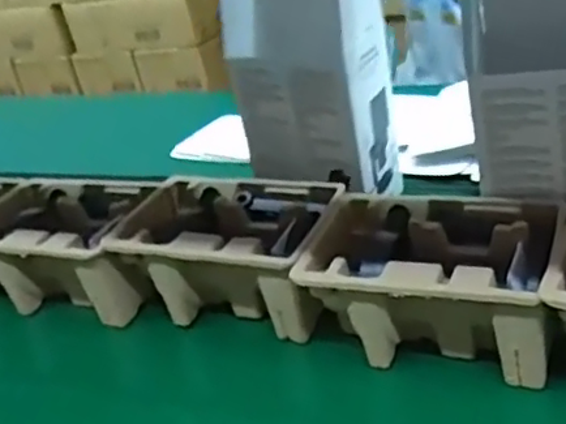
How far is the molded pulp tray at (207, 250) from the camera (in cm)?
79.1
